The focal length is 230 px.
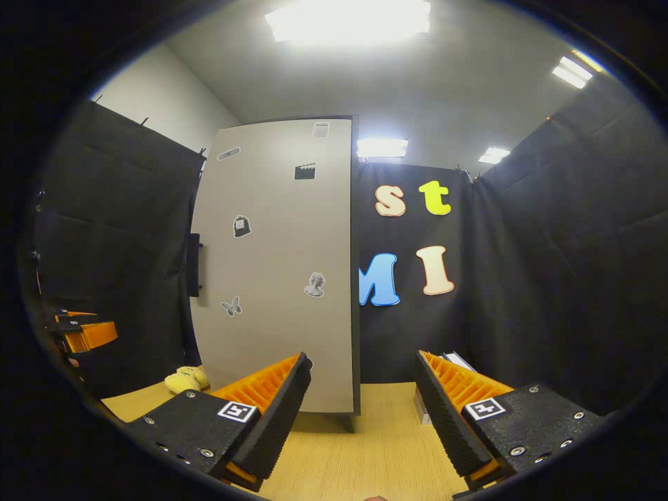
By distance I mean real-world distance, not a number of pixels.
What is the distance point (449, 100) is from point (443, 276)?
2.020 metres

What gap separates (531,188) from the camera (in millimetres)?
607

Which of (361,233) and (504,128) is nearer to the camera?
(361,233)

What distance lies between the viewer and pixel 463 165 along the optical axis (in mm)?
2833

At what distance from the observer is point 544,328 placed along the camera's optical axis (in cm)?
47.2

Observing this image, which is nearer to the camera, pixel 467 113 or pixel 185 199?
pixel 185 199

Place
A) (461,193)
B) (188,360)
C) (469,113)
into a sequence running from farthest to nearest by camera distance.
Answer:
(469,113)
(461,193)
(188,360)

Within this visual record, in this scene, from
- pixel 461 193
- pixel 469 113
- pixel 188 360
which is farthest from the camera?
pixel 469 113

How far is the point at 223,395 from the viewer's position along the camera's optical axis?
79mm

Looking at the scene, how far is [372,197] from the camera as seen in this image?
1213 mm

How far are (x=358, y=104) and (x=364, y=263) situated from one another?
1.898 m

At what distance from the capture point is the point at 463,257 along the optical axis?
98.3 centimetres

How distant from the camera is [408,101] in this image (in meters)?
1.670

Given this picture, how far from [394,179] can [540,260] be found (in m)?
0.954

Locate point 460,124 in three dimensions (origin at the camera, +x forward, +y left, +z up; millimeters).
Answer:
(1891, -1390, 1674)

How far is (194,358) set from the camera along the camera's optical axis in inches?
31.25

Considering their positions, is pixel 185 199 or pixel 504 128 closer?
pixel 185 199

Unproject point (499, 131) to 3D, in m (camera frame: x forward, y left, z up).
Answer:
(1.779, -1.938, 1.691)

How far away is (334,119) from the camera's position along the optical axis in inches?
16.17

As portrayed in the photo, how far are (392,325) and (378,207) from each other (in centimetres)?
70.6

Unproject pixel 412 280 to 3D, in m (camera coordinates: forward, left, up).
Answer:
(0.993, -0.365, -0.161)

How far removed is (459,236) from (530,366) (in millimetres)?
807

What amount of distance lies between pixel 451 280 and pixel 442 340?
330mm
